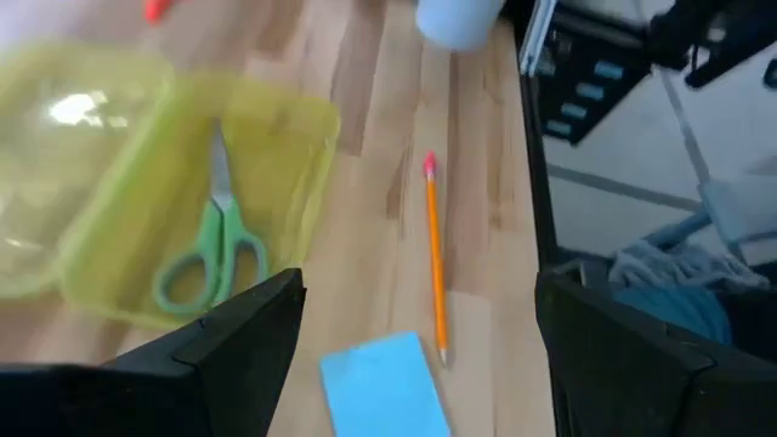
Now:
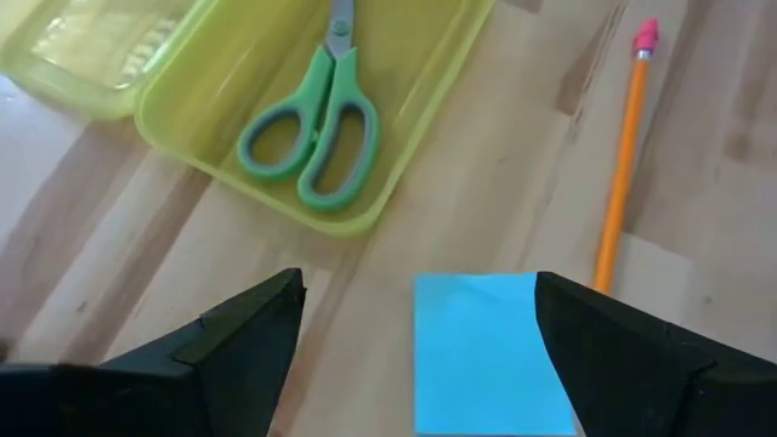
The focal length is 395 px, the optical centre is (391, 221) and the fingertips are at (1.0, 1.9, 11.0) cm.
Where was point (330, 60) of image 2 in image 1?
[219, 211]
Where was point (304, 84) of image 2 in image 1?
[201, 233]
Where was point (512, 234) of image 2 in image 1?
[378, 310]
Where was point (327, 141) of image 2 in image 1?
[230, 273]
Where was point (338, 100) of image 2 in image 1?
[231, 240]
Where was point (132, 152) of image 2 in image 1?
[41, 324]
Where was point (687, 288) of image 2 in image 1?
[492, 320]
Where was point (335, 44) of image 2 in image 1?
[220, 198]
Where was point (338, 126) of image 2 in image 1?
[235, 260]
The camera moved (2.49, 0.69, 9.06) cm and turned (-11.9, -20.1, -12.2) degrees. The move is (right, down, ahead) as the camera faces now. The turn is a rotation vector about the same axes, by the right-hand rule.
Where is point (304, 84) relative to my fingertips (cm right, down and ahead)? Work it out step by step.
Same point in image 1: (201, 233)
Lens distortion: small
Corrected for the turn = (201, 233) rotated by (11.9, 20.1, 12.2) degrees = (359, 129)
Disparity in x = 359 - 304 = 55 px
Pixels from centre = 359 - 391 = -32 px
Depth = (focal length × move right - pixels from centre × move ahead) / disparity = (395 × 2.49 - (-32) × 9.06) / 55 = (983.55 - (-289.92)) / 55 = 1273.47 / 55 = 23.2 cm
Right of the camera = (x - centre x) × depth / focal length = (304 - 391) × 23.2 / 395 = -5.1 cm
Down from the camera = (y - centre y) × depth / focal length = (84 - 221) × 23.2 / 395 = -8.0 cm
From the fingertips = (right, down, depth) - fingertips = (-5.1, -8.0, 23.2) - (1.0, 1.9, 11.0) = (-6.1, -9.9, 12.2) cm
Between the fingers? no
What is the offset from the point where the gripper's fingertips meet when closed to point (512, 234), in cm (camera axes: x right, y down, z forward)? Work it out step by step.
Same point in image 1: (378, 310)
Lens distortion: small
Corrected for the turn = (378, 310) rotated by (11.9, 20.1, 12.2) degrees = (508, 239)
Disparity in y = 239 - 234 = 5 px, too small to triangulate
Estimated depth ≈ 22.2 cm
Right of the camera = (x - centre x) × depth / focal length = (512 - 391) × 22.2 / 395 = 6.8 cm
Down from the camera = (y - centre y) × depth / focal length = (234 - 221) × 22.2 / 395 = 0.7 cm
From the fingertips = (right, down, depth) - fingertips = (6.8, 0.7, 22.2) - (1.0, 1.9, 11.0) = (5.8, -1.2, 11.2) cm
Between the fingers? no
